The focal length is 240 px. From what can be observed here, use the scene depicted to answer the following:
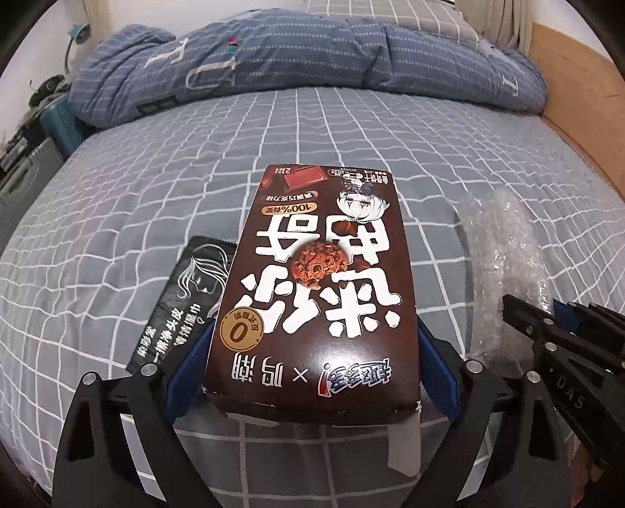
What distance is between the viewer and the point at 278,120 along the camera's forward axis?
365mm

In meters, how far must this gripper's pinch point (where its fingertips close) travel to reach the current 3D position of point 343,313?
0.037

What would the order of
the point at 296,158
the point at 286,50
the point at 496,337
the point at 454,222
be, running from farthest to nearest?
the point at 286,50
the point at 296,158
the point at 454,222
the point at 496,337

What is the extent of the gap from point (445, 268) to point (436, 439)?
4.81 inches

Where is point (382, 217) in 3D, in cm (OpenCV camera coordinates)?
(4.0, -2.2, 12.9)

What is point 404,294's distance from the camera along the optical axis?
102mm

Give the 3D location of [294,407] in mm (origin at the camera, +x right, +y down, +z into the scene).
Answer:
(-6, 57, 78)

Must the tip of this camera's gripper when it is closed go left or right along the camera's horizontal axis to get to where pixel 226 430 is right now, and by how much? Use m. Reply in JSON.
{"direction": "left", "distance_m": 0.047}

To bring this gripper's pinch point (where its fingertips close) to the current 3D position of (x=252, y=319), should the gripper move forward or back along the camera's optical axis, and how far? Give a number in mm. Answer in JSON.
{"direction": "back", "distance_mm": 32}

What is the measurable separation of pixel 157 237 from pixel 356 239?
0.179 metres

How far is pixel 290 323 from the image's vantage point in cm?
9.7

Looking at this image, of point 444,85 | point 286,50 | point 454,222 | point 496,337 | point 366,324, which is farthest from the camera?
point 444,85

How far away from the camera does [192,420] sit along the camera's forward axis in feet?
0.344

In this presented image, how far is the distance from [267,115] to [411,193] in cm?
31.4

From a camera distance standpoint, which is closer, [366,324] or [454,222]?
[366,324]

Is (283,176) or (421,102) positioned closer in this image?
(283,176)

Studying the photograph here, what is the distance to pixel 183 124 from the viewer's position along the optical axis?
412 millimetres

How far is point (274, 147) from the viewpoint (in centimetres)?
29.0

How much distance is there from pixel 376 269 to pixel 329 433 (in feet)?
0.305

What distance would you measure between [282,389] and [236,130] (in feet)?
1.262

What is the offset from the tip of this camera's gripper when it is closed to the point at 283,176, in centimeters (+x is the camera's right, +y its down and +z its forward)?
(-1.7, -8.8, 2.3)

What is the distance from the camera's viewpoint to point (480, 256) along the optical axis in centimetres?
15.6

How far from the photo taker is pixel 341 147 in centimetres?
28.6

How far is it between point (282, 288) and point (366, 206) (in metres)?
0.069

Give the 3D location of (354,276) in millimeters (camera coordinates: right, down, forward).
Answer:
(20, 9, 108)

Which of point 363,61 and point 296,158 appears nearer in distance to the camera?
point 296,158

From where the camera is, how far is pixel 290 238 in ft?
0.402
